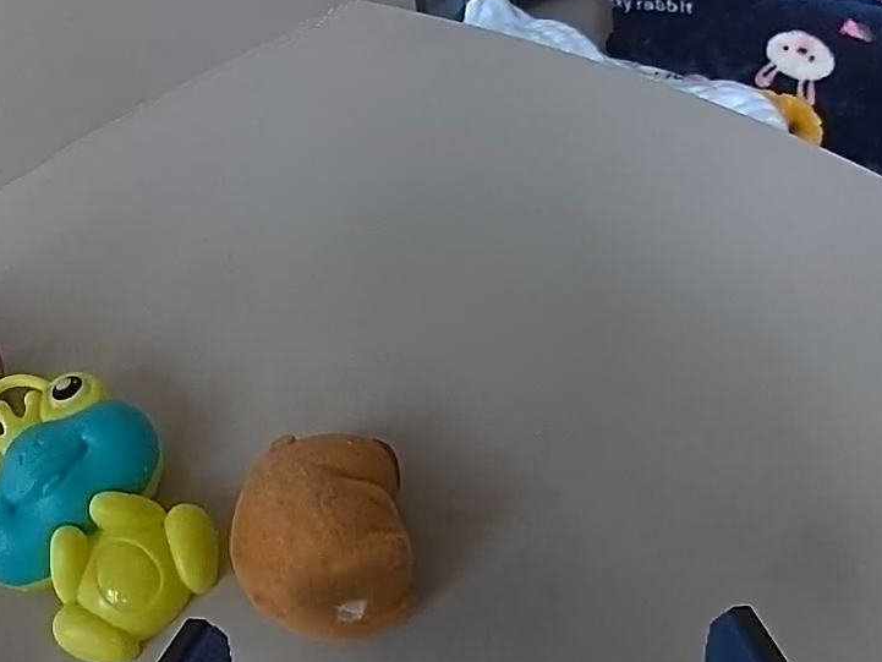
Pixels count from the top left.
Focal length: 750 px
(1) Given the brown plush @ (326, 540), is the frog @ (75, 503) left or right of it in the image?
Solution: Left
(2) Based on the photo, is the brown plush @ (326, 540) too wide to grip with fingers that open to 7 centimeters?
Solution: Nope
